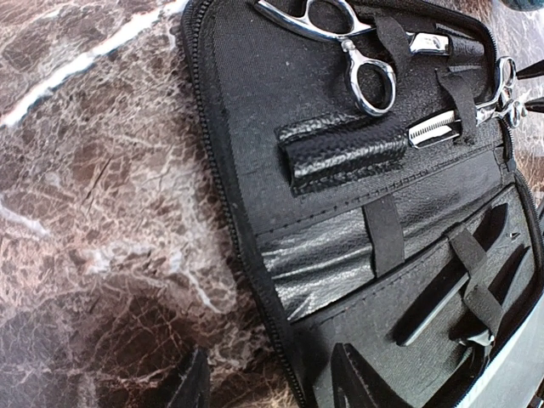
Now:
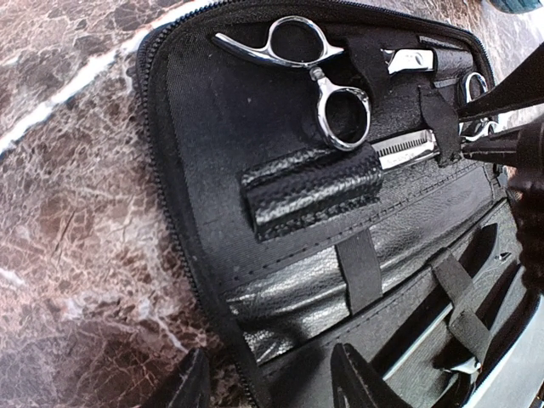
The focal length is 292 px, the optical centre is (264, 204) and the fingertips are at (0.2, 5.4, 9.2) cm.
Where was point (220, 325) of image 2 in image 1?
[255, 278]
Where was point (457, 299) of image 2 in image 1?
[473, 270]
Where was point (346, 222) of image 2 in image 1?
[373, 185]
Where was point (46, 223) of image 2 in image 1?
[79, 170]
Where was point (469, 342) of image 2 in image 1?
[483, 315]
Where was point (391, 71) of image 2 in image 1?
[412, 51]
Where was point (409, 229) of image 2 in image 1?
[428, 199]
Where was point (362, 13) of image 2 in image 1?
out of view
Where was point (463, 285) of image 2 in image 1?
[478, 257]
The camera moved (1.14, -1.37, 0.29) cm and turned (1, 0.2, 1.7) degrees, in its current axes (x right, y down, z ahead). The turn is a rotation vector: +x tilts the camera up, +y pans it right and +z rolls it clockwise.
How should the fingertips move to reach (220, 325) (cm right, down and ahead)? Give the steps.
Same point in image 1: (255, 278)
Lens distortion: too large to triangulate
Estimated depth ≈ 8.6 cm
Right of the camera ≈ -1.4 cm
Down from the camera ≈ 3.8 cm
From the fingertips = (right, down, depth) − fingertips = (-1.4, 3.8, 8.6) − (0.2, 5.4, 9.2) = (-1.6, -1.6, -0.6) cm
Is that point where the fingertips would close? maybe
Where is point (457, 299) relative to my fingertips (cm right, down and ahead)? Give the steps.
Same point in image 1: (473, 270)
Lens distortion: too large to triangulate
Estimated depth ≈ 11.3 cm
Right of the camera ≈ 9.2 cm
Down from the camera ≈ 4.5 cm
From the fingertips = (right, down, depth) − fingertips = (9.2, 4.5, 11.3) − (0.2, 5.4, 9.2) = (9.0, -0.9, 2.1) cm
Is that point where the fingertips would close? no
